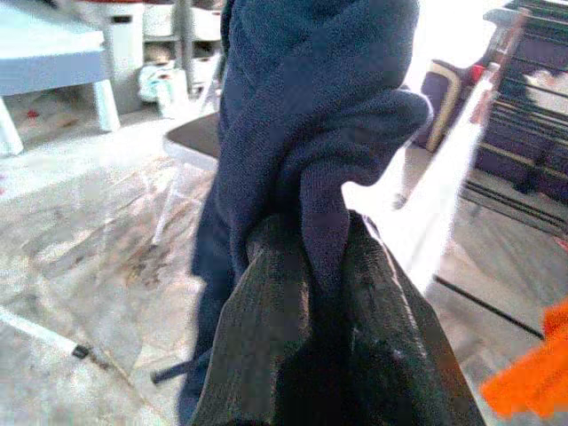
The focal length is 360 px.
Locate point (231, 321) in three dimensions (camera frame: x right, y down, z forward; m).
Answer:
(-0.008, 0.018, 0.059)

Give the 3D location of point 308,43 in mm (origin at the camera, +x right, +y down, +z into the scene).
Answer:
(5, -35, 77)

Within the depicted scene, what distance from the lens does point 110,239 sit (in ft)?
3.891

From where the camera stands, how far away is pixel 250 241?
82mm

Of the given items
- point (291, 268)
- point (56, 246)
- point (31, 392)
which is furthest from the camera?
point (56, 246)

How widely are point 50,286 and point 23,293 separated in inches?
2.50

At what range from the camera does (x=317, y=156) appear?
0.076m

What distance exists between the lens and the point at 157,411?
80.5 cm

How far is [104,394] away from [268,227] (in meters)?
0.941

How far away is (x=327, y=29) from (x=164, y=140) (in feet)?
3.157

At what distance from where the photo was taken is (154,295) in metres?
1.037

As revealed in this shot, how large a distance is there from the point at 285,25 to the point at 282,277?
60 mm

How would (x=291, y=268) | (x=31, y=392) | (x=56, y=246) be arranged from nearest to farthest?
(x=291, y=268), (x=31, y=392), (x=56, y=246)

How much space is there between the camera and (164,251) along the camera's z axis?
117.4cm

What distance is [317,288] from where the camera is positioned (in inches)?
2.64

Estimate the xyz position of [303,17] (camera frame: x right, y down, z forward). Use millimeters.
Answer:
(5, -44, 83)

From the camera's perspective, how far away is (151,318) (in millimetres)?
979

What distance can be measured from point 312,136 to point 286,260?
0.028m

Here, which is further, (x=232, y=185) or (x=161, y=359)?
(x=161, y=359)

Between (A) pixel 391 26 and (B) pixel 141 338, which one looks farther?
(B) pixel 141 338

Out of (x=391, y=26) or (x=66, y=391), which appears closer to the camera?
(x=391, y=26)

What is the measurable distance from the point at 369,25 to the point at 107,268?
1174 mm

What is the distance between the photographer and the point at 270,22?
8.7 centimetres
